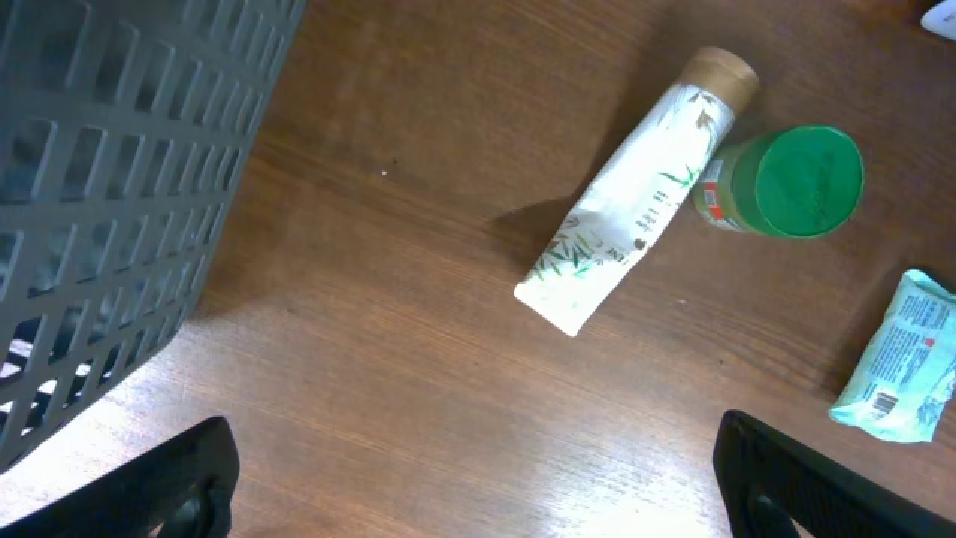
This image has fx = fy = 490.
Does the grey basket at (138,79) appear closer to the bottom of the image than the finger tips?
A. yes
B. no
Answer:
B
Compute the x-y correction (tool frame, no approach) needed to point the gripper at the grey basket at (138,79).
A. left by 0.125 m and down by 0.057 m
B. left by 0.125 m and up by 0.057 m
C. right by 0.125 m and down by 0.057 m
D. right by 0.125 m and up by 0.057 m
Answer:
B
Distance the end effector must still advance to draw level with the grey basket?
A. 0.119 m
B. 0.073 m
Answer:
A
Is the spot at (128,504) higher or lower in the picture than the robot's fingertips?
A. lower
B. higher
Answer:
A
